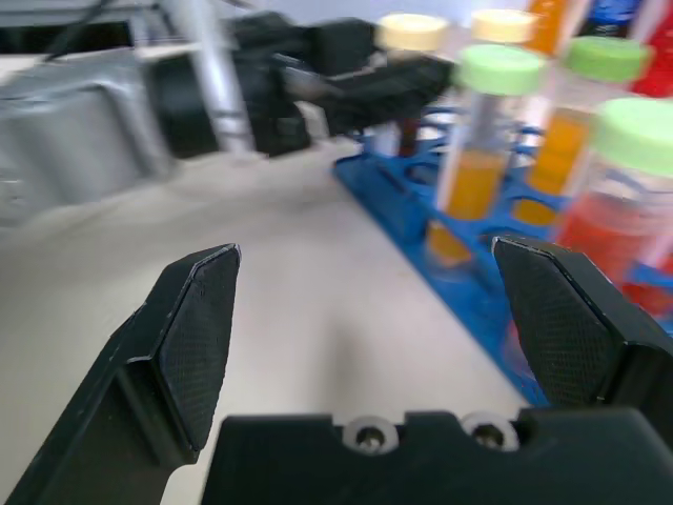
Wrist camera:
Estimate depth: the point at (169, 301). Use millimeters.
71
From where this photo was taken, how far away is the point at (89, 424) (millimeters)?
54
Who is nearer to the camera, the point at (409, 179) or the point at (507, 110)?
point at (507, 110)
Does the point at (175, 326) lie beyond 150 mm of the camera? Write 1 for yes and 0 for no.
0
